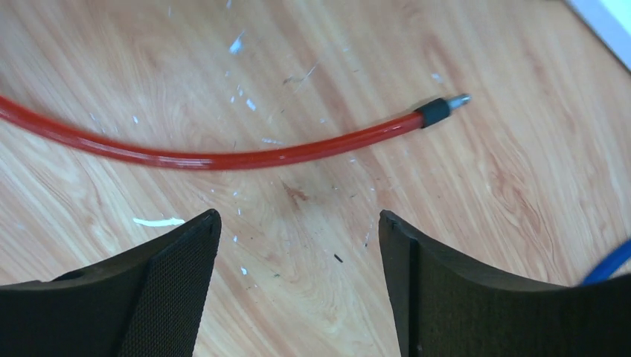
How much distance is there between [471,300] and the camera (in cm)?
6.3

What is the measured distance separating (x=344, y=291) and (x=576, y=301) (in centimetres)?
23.7

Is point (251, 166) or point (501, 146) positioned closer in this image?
point (251, 166)

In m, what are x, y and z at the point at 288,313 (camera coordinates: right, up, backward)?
(-0.020, -0.111, -0.257)

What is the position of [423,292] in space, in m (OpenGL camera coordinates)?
(0.031, -0.032, -0.089)

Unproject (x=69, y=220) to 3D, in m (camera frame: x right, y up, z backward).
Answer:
(-0.165, -0.030, -0.215)

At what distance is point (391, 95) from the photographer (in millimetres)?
254

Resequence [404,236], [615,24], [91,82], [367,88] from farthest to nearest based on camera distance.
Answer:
[615,24] > [367,88] > [91,82] > [404,236]

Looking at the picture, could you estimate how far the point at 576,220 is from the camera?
0.310m

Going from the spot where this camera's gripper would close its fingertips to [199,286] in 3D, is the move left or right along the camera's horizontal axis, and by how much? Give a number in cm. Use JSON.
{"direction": "left", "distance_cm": 3.7}

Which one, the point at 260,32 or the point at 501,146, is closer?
the point at 260,32

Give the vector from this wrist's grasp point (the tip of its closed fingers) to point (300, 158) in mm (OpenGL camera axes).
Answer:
(-3, 33, -93)

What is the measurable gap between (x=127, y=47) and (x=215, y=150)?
0.288 ft

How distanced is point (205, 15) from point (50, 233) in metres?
0.181

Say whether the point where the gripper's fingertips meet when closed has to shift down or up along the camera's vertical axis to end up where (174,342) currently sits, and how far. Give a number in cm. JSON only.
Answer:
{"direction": "down", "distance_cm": 3.2}

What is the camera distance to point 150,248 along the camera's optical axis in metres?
0.098

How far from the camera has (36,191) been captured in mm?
209

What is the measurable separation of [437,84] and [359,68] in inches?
2.72

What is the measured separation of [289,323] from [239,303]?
4.4 centimetres

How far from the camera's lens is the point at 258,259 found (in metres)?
0.247

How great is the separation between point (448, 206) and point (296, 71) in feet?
0.562

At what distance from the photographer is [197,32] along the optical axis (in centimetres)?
21.8

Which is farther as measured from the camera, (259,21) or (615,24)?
(615,24)

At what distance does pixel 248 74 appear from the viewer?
0.750 feet

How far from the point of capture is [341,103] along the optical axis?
24.6 centimetres

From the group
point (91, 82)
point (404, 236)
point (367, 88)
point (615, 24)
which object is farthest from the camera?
point (615, 24)

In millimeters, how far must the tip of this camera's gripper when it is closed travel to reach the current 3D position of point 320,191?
103
